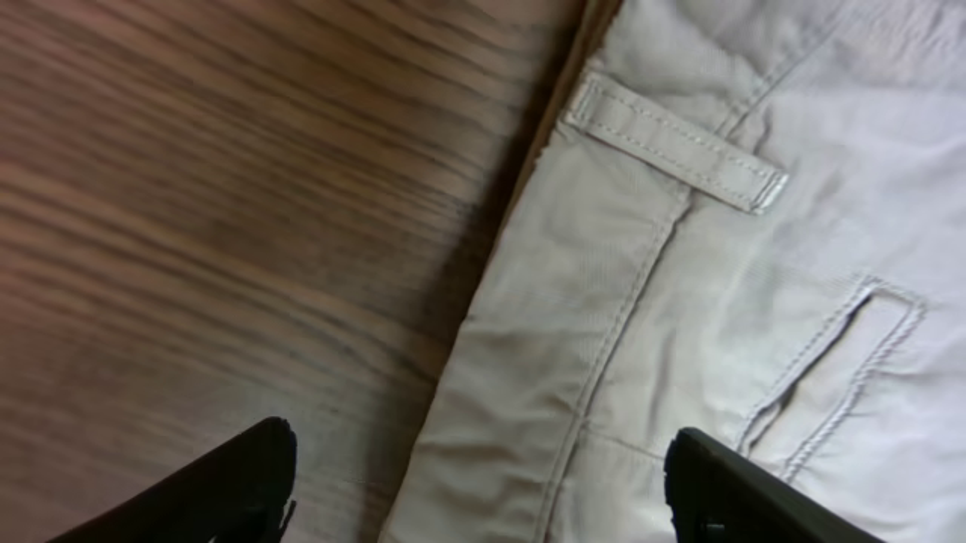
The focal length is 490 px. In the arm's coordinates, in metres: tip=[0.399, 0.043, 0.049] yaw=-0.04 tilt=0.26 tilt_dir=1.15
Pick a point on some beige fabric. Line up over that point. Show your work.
Beige fabric: at (716, 299)
Spot straight below the gripper: (466, 355)
Offset right in the picture ≈ 0.072 m
Offset up in the picture ≈ 0.017 m
Picture right, in the arm's axes = (cos(yaw), sin(yaw)) = (cos(-0.04), sin(-0.04)) = (0.999, -0.040)
Picture up, in the arm's axes = (-sin(yaw), cos(yaw)) = (0.040, 0.999)
Move = offset right × picture right + offset up × picture up = 0.072 × (0.999, -0.040) + 0.017 × (0.040, 0.999) = (0.073, 0.014) m
Goal = tip + move = (0.399, 0.043) + (0.073, 0.014) = (0.472, 0.057) m
Length of the move = √(0.073² + 0.014²) = 0.074 m
Lined up to begin with (within 0.02 m)? 0.074 ≥ 0.02, so no
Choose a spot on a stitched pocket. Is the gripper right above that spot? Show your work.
Stitched pocket: at (796, 423)
Spot straight below the gripper: (466, 355)
Offset right in the picture ≈ 0.102 m
Offset up in the picture ≈ -0.022 m
Picture right, in the arm's axes = (cos(yaw), sin(yaw)) = (cos(-0.04), sin(-0.04)) = (0.999, -0.040)
Picture up, in the arm's axes = (-sin(yaw), cos(yaw)) = (0.040, 0.999)
Move = offset right × picture right + offset up × picture up = 0.102 × (0.999, -0.040) + (-0.022) × (0.040, 0.999) = (0.101, -0.026) m
Goal = tip + move = (0.399, 0.043) + (0.101, -0.026) = (0.500, 0.017) m
Length of the move = √(0.101² + (-0.026)²) = 0.104 m
Lined up (within 0.02 m)? 0.104 ≥ 0.02, so no
